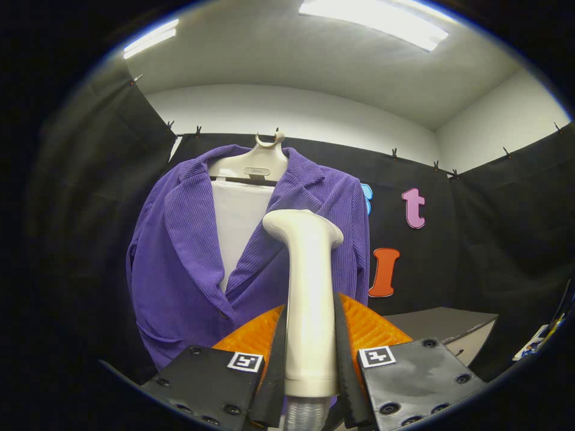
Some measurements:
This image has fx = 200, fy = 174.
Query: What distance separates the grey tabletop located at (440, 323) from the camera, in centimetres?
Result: Approximately 40.6 cm.
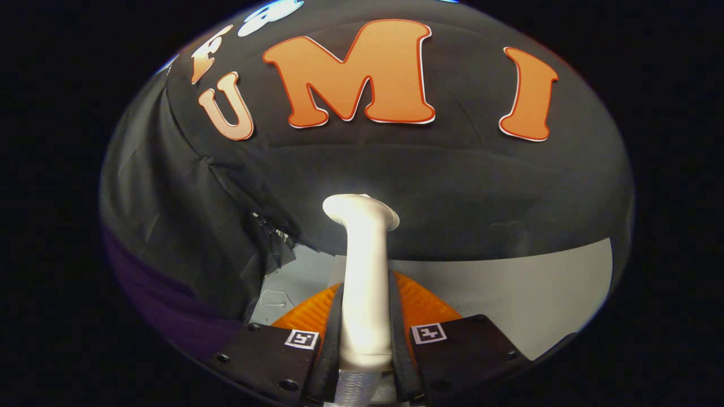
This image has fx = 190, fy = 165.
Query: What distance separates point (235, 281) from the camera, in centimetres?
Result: Approximately 95.6 cm.
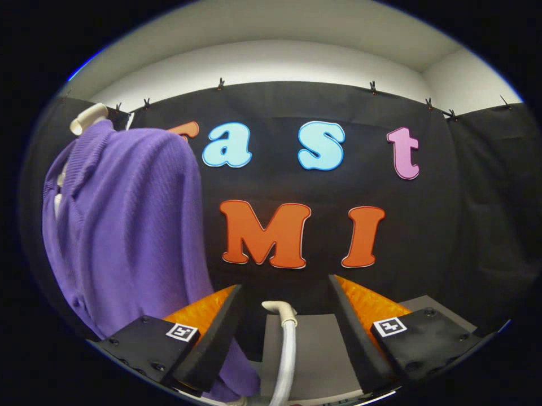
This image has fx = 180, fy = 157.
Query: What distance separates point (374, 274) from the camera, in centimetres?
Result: Approximately 70.3 cm.
